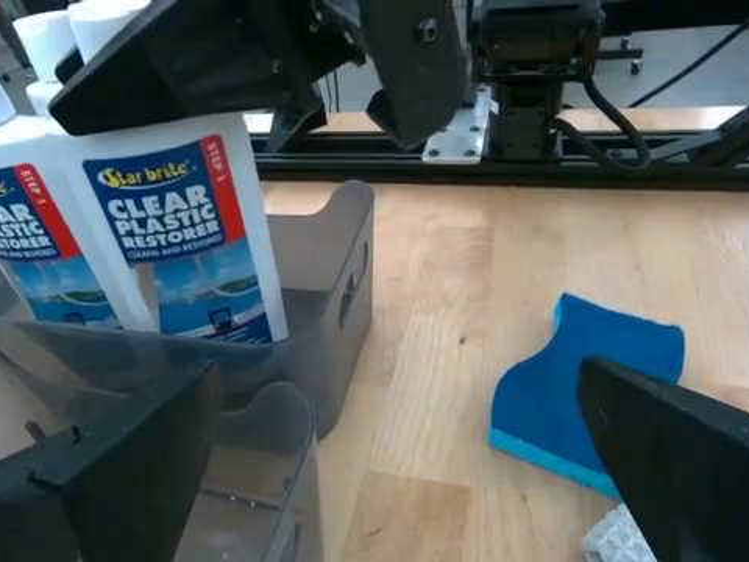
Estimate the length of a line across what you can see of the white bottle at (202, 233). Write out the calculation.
Actual size ≈ 6.0 cm
Edge pixels: (118, 249), (266, 221)
Size in pixels = √((266 − 118)² + (249 − 221)²) = 151 px
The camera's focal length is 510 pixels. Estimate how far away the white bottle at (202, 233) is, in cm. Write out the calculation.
Depth = focal length × actual size ÷ size in pixels = 510 × 6.0 ÷ 151 = 20.3 cm
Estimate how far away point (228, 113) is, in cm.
18.0
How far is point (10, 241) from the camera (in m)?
0.23
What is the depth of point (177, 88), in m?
0.16
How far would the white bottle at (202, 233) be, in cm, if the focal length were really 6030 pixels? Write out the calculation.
Depth = focal length × actual size ÷ size in pixels = 6030 × 6.0 ÷ 151 = 239.6 cm
